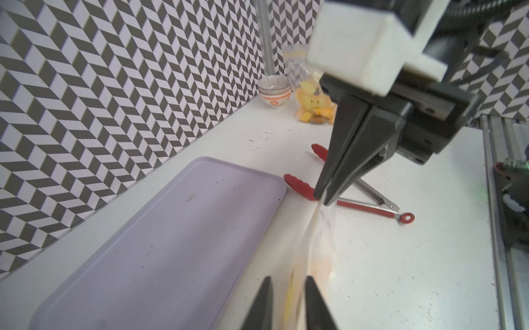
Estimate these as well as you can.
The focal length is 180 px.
With respect to the gripper tips, the lateral displacement of the bare lilac tray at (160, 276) is 184 mm left.
Per the wrist feed, pointing the jaws at the bare lilac tray needs a move down.
